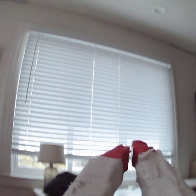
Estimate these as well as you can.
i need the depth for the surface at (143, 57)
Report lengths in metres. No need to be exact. Approximately 1.5 m
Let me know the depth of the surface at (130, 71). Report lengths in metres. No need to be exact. Approximately 1.4 m
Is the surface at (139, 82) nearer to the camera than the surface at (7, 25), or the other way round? The surface at (7, 25)
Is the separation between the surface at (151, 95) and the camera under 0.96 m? No
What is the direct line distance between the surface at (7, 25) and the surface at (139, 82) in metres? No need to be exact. Approximately 0.9 m
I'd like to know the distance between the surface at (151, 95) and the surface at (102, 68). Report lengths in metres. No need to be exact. Approximately 0.4 m
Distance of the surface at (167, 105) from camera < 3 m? Yes
